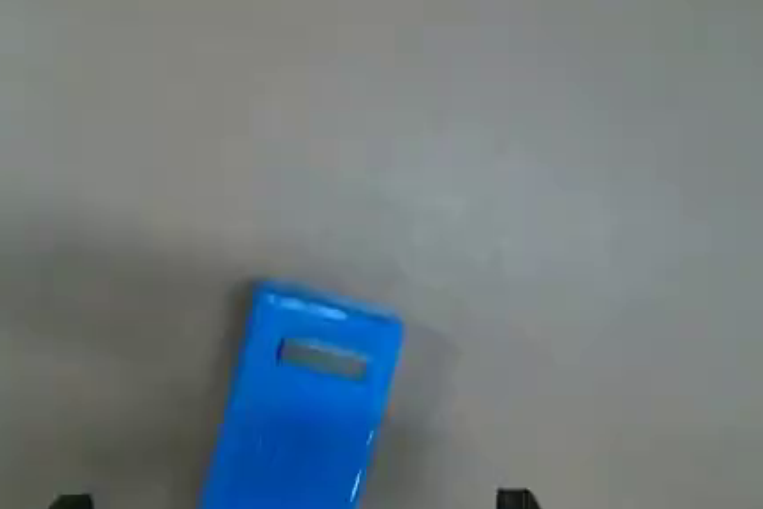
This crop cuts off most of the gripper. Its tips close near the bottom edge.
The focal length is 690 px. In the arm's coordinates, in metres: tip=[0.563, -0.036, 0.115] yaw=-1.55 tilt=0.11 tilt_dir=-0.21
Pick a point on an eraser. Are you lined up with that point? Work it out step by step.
Eraser: at (297, 449)
Going straight down, the gripper lands at: (310, 417)
Error right in the picture ≈ -0.004 m
Error up in the picture ≈ -0.010 m
Picture right, in the arm's axes = (cos(yaw), sin(yaw)) = (cos(-1.55), sin(-1.55)) = (0.021, -1.000)
Picture up, in the arm's axes = (-sin(yaw), cos(yaw)) = (1.000, 0.021)
Move = error right * picture right + error up * picture up = -0.004 * (0.021, -1.000) + (-0.010) * (1.000, 0.021) = (-0.010, 0.004) m
Target = tip + move = (0.563, -0.036) + (-0.010, 0.004) = (0.553, -0.032) m
Distance to move = sqrt((-0.010)^2 + 0.004^2) = 0.011 m
Lined up (within 0.02 m)? 0.011 < 0.02, so yes
